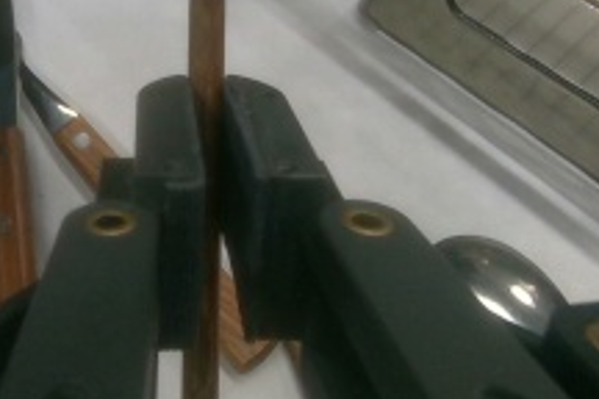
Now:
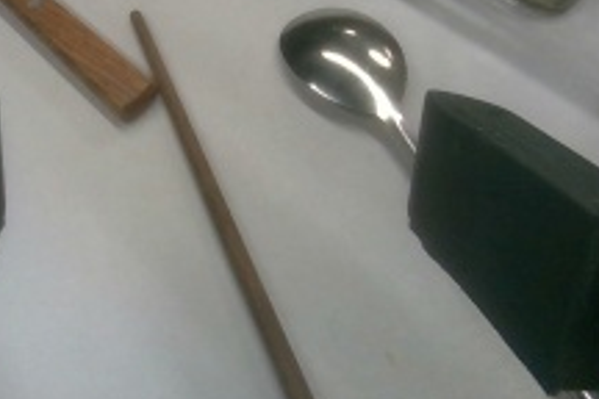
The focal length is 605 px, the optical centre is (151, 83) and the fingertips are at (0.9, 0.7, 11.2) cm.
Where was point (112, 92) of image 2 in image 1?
[229, 348]
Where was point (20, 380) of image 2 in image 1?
out of view
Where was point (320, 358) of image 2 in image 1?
out of view
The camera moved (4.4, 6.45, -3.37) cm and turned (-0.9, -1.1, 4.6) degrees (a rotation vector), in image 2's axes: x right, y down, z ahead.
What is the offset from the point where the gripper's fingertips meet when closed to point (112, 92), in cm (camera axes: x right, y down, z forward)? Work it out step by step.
In image 1: (229, 348)
Lens distortion: small
Corrected for the turn = (229, 348) rotated by (0.9, 1.1, -4.6) degrees = (261, 330)
Disparity in y = 330 - 92 = 238 px
Pixels from centre = 330 - 83 = 247 px
Depth = (focal length * move down - pixels from centre * move ahead) / disparity = (605 * 6.45 - 247 * (-3.37)) / 238 = (3902.25 - (-832.39)) / 238 = 4734.64 / 238 = 19.9 cm
Right of the camera = (x - centre x) * depth / focal length = (112 - 151) * 19.9 / 605 = -1.3 cm
Down from the camera = (y - centre y) * depth / focal length = (92 - 83) * 19.9 / 605 = 0.3 cm
From the fingertips = (right, down, depth) - fingertips = (-1.3, 0.3, 19.9) - (0.9, 0.7, 11.2) = (-2.2, -0.4, 8.7) cm
Would closing now pinch that exact spot? no
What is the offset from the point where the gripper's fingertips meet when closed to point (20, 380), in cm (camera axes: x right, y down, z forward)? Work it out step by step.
In image 1: out of view, so can't triangulate
Depth by eye ~ 16.6 cm
Right of the camera = (x - centre x) * depth / focal length = (20 - 151) * 16.6 / 605 = -3.6 cm
Down from the camera = (y - centre y) * depth / focal length = (380 - 83) * 16.6 / 605 = 8.1 cm
From the fingertips = (right, down, depth) - fingertips = (-3.6, 8.1, 16.6) - (0.9, 0.7, 11.2) = (-4.5, 7.4, 5.4) cm
Would closing now pinch that exact spot? no
